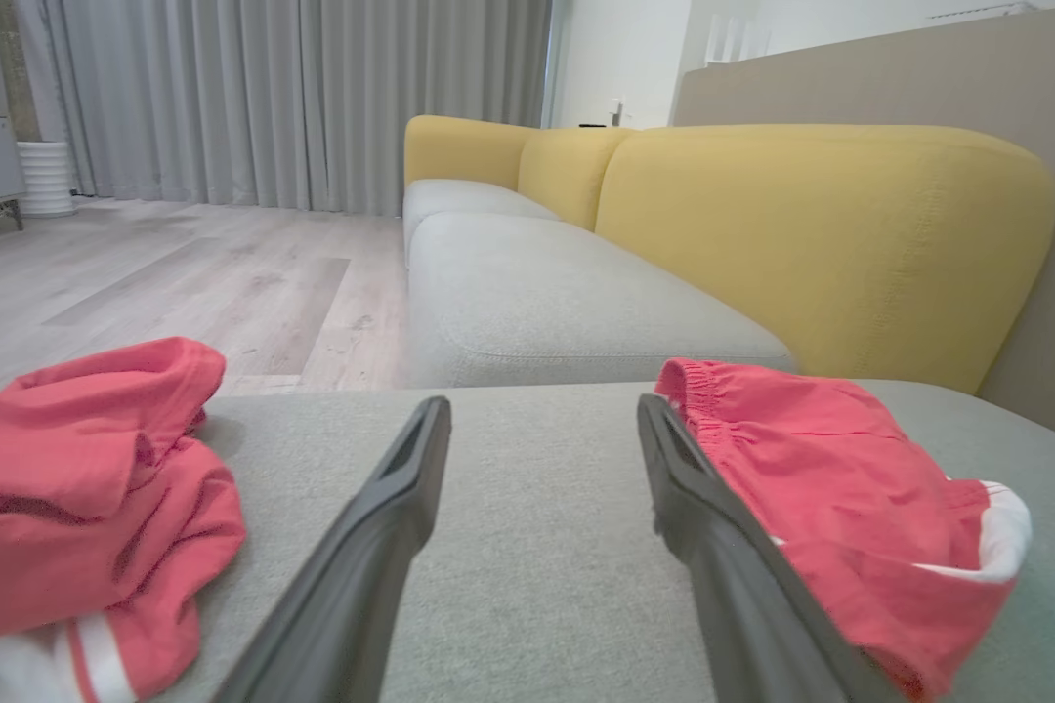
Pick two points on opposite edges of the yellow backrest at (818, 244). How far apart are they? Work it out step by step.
Actual size ≈ 108.2 cm
Edge pixels: (597, 219), (1039, 269)
Size in pixels = √((1039 − 597)² + (269 − 219)²) = 445 px
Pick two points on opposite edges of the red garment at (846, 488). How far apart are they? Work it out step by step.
Actual size ≈ 19.1 cm
Edge pixels: (709, 361), (990, 622)
Size in pixels = √((990 − 709)² + (622 − 361)²) = 384 px
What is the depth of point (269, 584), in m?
0.201
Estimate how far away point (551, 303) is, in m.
0.691
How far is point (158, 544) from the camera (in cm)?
18.4
